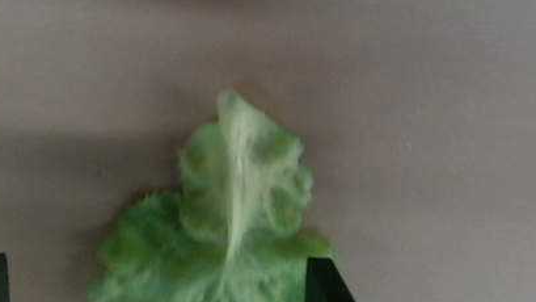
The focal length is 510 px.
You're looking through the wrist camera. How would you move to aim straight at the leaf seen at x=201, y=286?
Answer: 0.015 m to the right, 0.046 m down.
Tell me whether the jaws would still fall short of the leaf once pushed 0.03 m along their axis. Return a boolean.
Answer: True
